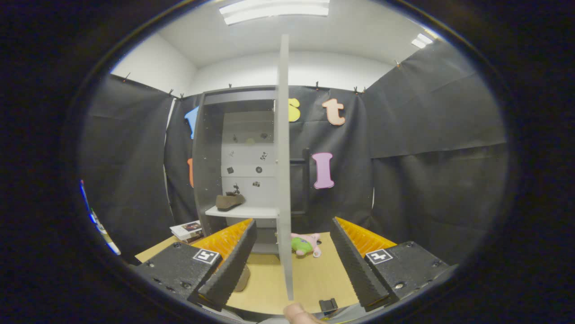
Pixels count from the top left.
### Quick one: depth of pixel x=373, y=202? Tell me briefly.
Looking through the camera, pixel x=373, y=202 is about 103.5 centimeters away.

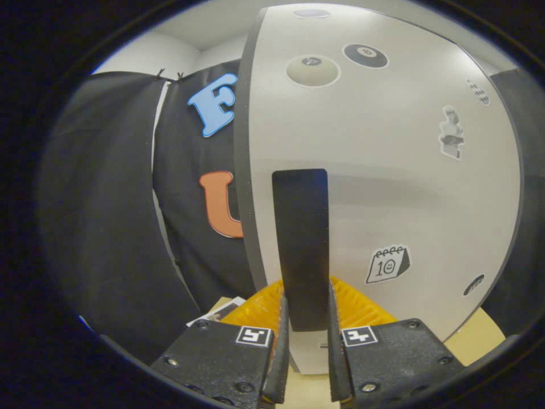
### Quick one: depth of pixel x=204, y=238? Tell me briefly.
Looking through the camera, pixel x=204, y=238 is about 71.2 centimeters away.

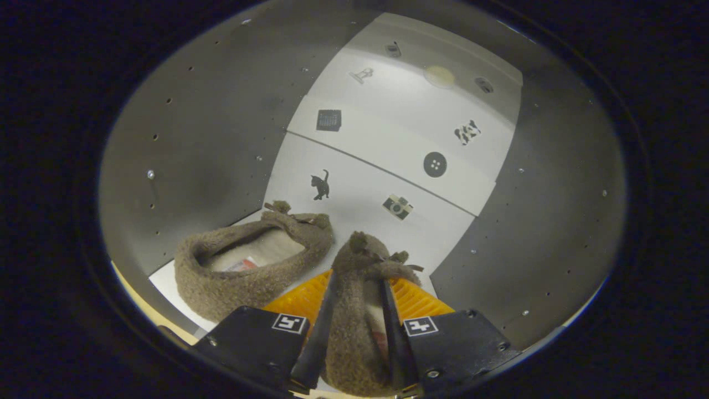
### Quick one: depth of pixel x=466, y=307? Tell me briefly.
Looking through the camera, pixel x=466, y=307 is about 17.5 centimeters away.

